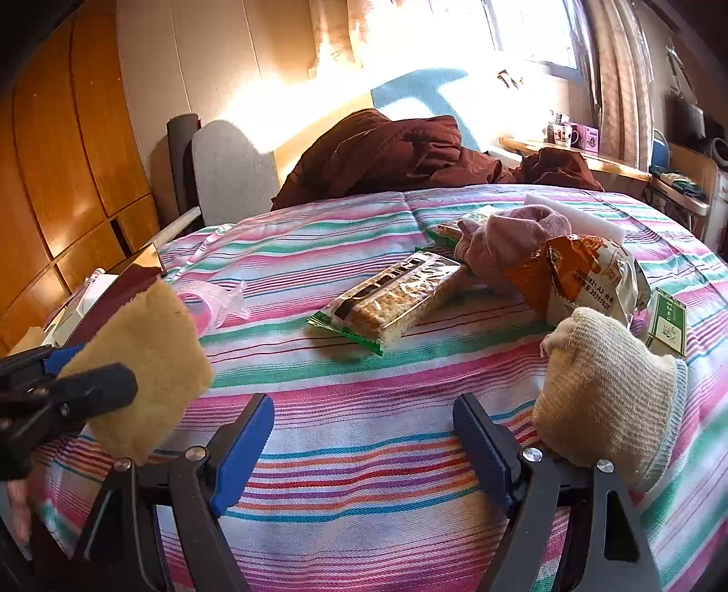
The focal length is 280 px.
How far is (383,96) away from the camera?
709mm

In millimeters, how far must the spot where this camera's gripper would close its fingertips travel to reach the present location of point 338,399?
13

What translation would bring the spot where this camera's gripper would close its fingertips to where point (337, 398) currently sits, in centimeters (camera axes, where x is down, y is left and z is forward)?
(0.2, 1.4, 0.4)

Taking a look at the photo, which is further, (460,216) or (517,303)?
(460,216)

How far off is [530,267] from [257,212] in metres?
0.994

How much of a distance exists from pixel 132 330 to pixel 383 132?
37.5 cm

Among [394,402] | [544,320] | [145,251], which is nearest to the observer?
[394,402]

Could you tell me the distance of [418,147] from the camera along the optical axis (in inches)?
13.32

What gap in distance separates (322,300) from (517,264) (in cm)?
13.6

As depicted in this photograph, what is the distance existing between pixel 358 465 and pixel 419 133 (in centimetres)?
41.0

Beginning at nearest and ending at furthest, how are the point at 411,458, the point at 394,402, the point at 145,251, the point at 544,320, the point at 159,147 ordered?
the point at 411,458
the point at 394,402
the point at 544,320
the point at 145,251
the point at 159,147

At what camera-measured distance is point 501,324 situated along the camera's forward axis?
0.154 metres

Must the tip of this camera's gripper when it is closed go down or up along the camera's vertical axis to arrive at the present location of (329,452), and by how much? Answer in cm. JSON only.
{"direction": "down", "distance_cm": 2.0}

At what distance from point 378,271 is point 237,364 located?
0.433 ft

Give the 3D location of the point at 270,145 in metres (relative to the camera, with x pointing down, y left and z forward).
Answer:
(-0.615, 0.326, 0.806)

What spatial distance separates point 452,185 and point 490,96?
813mm

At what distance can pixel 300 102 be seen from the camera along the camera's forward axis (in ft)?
2.408

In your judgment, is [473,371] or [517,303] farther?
[517,303]

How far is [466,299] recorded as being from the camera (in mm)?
179

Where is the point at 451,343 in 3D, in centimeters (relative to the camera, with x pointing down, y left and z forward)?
(1.3, -4.9, 15.0)

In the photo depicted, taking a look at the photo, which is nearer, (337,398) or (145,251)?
(337,398)

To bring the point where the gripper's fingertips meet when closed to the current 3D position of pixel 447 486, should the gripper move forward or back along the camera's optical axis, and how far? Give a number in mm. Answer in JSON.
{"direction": "back", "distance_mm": 40}

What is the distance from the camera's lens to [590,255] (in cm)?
10.8

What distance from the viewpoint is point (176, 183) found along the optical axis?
0.929 metres

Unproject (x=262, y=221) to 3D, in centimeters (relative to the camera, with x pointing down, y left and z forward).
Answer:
(-15.2, 15.5, 39.3)

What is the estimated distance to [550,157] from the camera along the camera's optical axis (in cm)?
38.0

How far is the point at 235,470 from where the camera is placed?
72 mm
